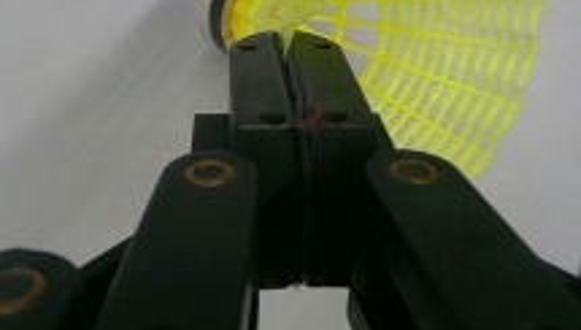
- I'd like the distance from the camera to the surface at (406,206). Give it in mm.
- Approx. 73 mm
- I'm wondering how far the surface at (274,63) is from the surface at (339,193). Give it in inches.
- Approx. 1.3 in
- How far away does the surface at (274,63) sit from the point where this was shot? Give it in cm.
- Approx. 10.8 cm
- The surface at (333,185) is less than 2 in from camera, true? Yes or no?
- No
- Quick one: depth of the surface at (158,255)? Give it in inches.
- Approx. 2.5 in
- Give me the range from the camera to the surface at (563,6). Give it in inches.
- Approx. 7.8 in
